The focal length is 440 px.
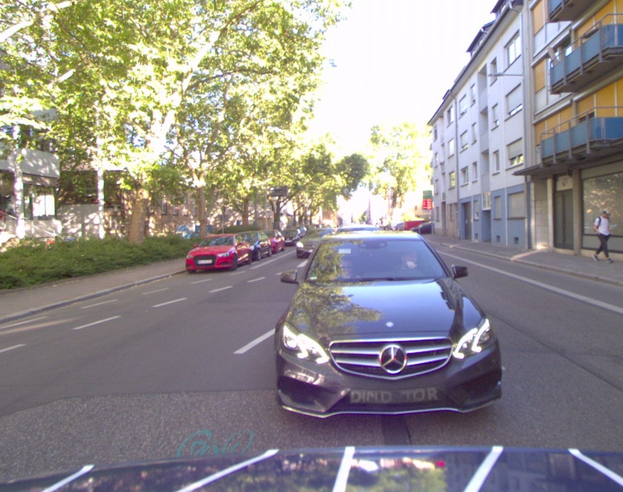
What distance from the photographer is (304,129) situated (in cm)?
3259

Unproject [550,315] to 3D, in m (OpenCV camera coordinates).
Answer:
(4.30, 1.24, 7.47)

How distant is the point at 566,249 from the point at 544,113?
639 centimetres

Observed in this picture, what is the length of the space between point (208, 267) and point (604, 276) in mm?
12773

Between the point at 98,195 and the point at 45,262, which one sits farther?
the point at 98,195

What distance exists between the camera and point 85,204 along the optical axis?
141 feet

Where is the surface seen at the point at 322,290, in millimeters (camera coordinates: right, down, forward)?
(171, 544, 5486)

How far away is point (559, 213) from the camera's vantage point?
58.0 feet

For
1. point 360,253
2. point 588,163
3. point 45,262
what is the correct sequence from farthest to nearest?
point 588,163 → point 45,262 → point 360,253

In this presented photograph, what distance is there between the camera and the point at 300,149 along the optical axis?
42.4 metres

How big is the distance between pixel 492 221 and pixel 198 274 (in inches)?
728

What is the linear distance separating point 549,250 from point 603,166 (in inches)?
204

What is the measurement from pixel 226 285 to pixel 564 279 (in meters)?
9.95

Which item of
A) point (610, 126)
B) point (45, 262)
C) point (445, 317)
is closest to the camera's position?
point (445, 317)

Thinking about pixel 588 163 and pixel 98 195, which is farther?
pixel 98 195

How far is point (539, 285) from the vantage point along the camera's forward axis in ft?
35.8

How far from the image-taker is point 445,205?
42.7 meters

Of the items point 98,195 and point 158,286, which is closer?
point 158,286

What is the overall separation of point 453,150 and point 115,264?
30228mm

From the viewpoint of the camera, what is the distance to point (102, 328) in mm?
8299

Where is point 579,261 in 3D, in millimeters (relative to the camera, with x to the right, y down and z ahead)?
(9794, 565, 14992)

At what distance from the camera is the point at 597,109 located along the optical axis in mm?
14471

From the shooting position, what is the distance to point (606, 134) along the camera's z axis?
12.1 metres
